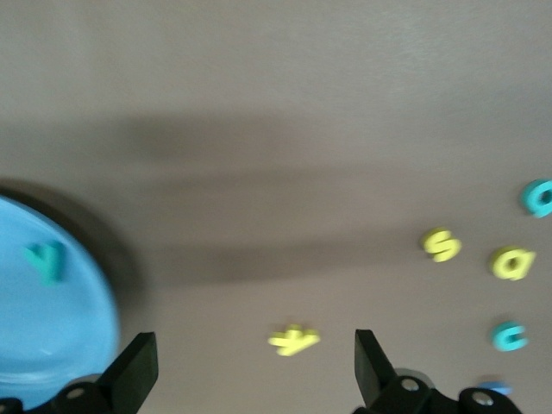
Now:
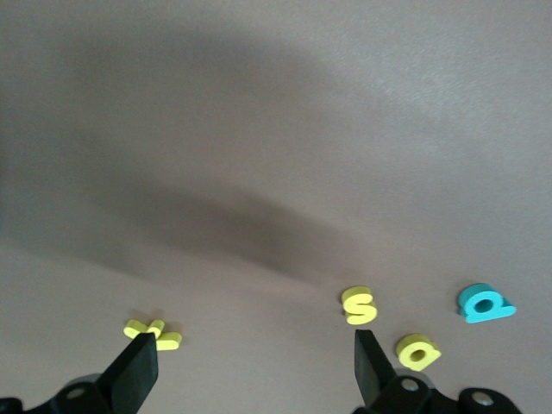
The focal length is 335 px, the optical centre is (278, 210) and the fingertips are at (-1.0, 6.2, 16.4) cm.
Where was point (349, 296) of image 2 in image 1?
[425, 240]
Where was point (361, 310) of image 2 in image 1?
[444, 246]
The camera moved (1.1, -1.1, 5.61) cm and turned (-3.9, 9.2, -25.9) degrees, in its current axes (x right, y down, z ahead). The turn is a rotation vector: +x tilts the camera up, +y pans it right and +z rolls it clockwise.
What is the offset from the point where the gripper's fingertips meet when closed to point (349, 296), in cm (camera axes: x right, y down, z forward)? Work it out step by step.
Match in image 1: (425, 240)
Lens distortion: small
Without the rotation = (425, 240) rotated by (3.9, -9.2, 25.9) degrees = (344, 263)
Parallax in y = 263 - 296 = -33 px
Pixels from centre = 263 - 210 = 53 px
Depth = (focal length * move down - pixels from centre * move ahead) / parallax = (335 * (-1.1) - 53 * 5.61) / (-33) = (-368.5 - 297.33) / (-33) = -665.83 / (-33) = 20.2 cm
Right of the camera = (x - centre x) * depth / focal length = (349 - 278) * 20.2 / 335 = 4.3 cm
Down from the camera = (y - centre y) * depth / focal length = (296 - 210) * 20.2 / 335 = 5.2 cm
From the fingertips = (right, down, depth) - fingertips = (4.3, 5.2, 20.2) - (-1.0, 6.2, 16.4) = (5.3, -1.0, 3.8) cm
Between the fingers? no
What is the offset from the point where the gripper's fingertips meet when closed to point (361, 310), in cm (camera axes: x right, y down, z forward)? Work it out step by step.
Match in image 1: (444, 246)
Lens distortion: small
Without the rotation = (444, 246) rotated by (3.9, -9.2, 25.9) degrees = (357, 275)
Parallax in y = 275 - 310 = -35 px
Pixels from centre = 275 - 210 = 65 px
Depth = (focal length * move down - pixels from centre * move ahead) / parallax = (335 * (-1.1) - 65 * 5.61) / (-35) = (-368.5 - 364.65) / (-35) = -733.15 / (-35) = 20.9 cm
Right of the camera = (x - centre x) * depth / focal length = (361 - 278) * 20.9 / 335 = 5.2 cm
Down from the camera = (y - centre y) * depth / focal length = (310 - 210) * 20.9 / 335 = 6.2 cm
From the fingertips = (right, down, depth) - fingertips = (5.2, 6.2, 20.9) - (-1.0, 6.2, 16.4) = (6.2, 0.0, 4.5) cm
Between the fingers? no
